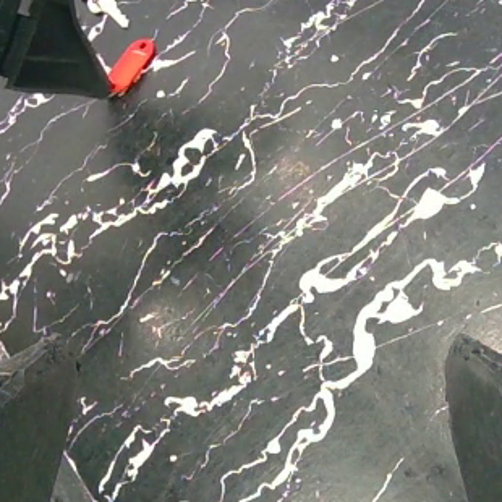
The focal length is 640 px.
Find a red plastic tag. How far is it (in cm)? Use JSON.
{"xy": [136, 59], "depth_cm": 46.4}
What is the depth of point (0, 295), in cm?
44.2
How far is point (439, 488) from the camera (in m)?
0.301
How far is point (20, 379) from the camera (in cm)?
11.6
